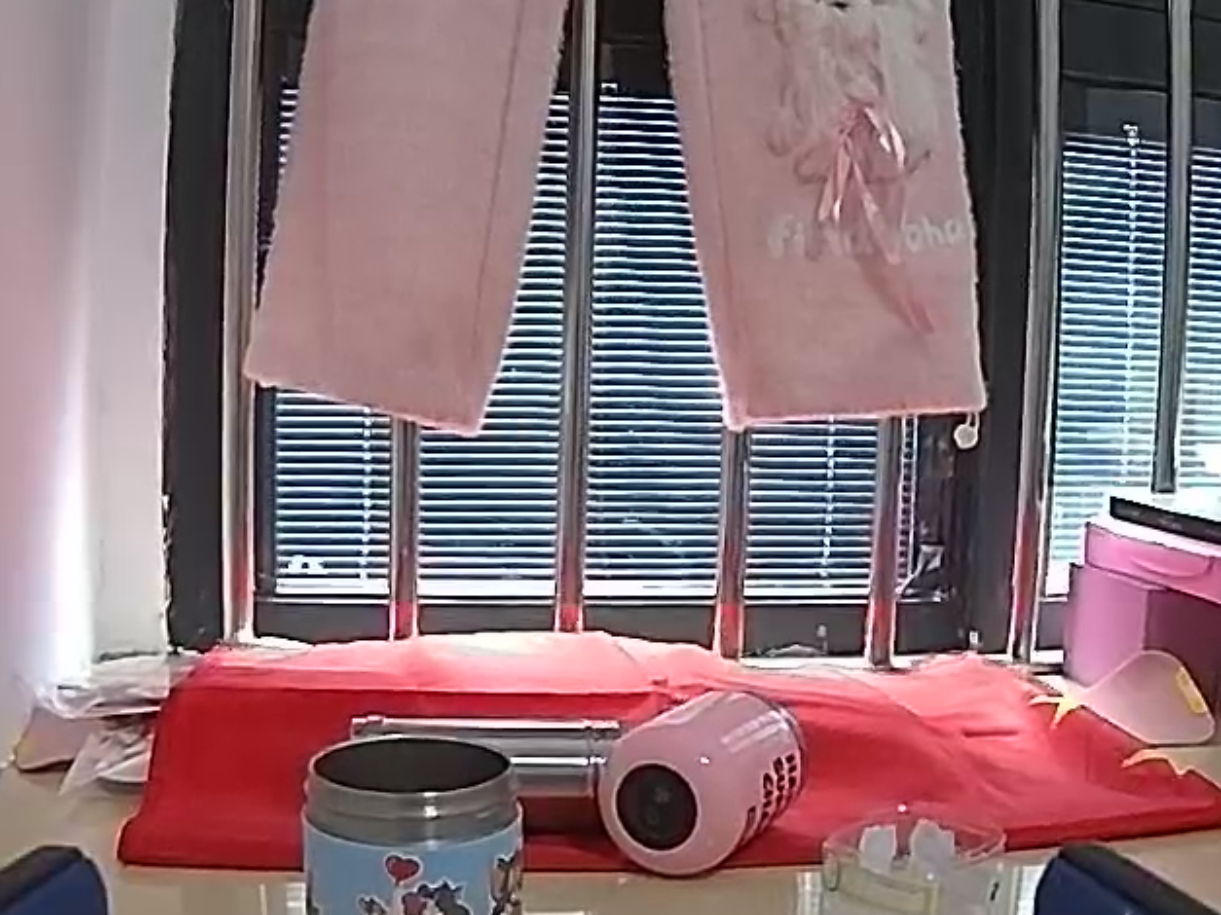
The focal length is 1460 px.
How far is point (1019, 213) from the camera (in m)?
1.148
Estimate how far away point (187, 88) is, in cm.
109.7
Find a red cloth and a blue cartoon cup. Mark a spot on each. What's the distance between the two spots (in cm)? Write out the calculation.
Red cloth: pixel (974, 742), depth ~ 92.9 cm
Blue cartoon cup: pixel (411, 838), depth ~ 48.4 cm
Difference in the image plane ~ 31.9 cm
Depth difference = 92.9 - 48.4 = 44.5 cm
Total distance = sqrt(difference in the image plane**2 + depth difference**2) = sqrt(31.9**2 + 44.5**2) = 54.8 cm
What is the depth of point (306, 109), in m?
1.011
